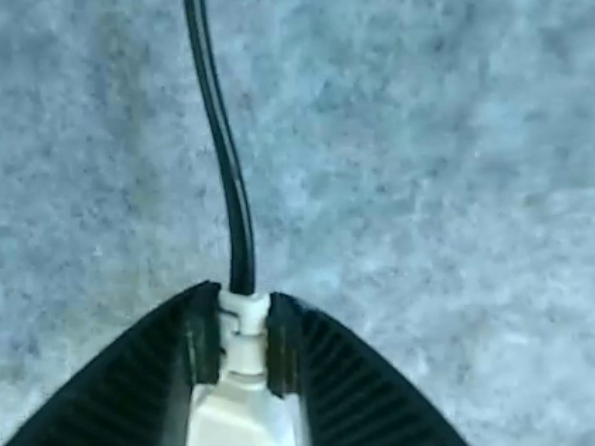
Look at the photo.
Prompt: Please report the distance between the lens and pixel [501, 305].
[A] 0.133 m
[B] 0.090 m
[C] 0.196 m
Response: [A]

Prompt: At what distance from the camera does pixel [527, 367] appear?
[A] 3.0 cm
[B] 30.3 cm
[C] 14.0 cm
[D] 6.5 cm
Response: [C]

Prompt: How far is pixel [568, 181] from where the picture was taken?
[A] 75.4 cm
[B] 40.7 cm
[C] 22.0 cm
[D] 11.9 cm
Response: [D]

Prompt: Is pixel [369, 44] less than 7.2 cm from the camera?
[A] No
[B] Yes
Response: [A]

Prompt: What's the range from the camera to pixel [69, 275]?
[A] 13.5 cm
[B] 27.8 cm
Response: [A]

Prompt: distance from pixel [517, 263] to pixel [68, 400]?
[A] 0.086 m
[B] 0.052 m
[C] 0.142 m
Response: [A]

